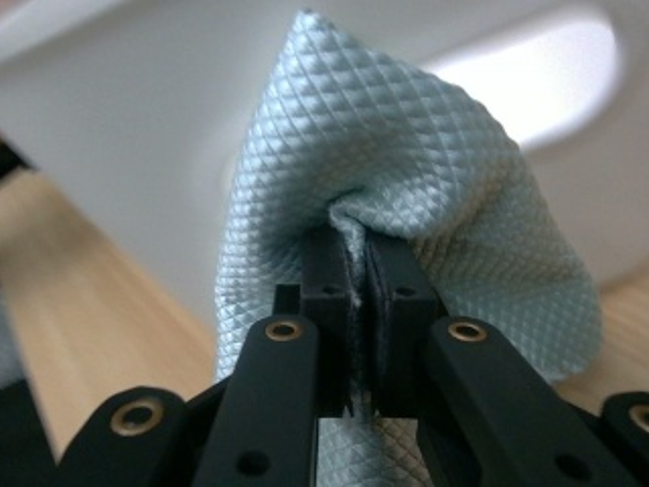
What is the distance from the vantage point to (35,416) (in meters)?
0.27

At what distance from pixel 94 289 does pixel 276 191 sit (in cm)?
23.5

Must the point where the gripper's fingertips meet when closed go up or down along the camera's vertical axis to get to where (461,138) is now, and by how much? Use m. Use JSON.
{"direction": "up", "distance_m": 0.027}

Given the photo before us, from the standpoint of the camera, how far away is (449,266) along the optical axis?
109 millimetres

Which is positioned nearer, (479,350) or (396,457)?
(479,350)

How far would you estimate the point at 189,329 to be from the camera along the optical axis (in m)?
0.22

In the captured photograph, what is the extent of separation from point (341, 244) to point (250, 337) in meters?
0.03

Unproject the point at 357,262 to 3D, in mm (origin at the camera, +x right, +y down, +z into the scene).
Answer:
(7, 4, 96)

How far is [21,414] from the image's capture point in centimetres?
27.4

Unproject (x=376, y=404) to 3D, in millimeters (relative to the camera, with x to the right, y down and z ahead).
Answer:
(10, 30, 83)

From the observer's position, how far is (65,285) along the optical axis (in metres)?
0.29

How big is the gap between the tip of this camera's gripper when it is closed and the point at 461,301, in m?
0.03

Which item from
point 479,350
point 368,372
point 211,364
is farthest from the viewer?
point 211,364

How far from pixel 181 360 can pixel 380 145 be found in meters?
0.17

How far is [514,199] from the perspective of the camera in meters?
0.10

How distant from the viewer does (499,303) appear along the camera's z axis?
119 millimetres

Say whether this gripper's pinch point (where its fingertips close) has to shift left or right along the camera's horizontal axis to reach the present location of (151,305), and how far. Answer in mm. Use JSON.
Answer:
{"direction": "left", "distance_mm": 103}

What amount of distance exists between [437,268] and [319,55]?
0.188 ft

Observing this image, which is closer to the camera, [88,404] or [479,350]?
[479,350]

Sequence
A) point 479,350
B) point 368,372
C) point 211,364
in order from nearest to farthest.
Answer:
point 479,350
point 368,372
point 211,364

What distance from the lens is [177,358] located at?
0.21 meters

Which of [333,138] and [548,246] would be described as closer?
[333,138]

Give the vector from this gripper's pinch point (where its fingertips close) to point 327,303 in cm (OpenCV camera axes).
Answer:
(-0.3, 0.4, -3.6)

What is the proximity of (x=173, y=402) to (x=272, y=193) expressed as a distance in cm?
4.5

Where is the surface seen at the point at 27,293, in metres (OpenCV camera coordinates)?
(-0.211, 0.035, 0.303)

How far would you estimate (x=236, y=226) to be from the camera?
94 mm

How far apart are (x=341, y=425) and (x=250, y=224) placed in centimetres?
4.5
